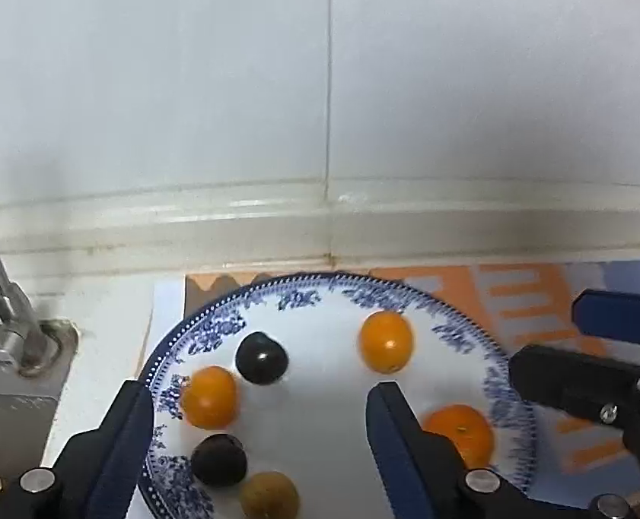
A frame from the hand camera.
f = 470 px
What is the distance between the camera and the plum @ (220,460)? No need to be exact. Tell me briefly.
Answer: Close to 195 mm.
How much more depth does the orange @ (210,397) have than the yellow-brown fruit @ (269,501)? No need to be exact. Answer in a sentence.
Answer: That's about 43 mm.
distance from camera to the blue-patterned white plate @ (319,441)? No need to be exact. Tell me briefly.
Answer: Roughly 227 mm.
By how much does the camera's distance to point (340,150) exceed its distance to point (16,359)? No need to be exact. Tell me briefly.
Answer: About 93 mm.
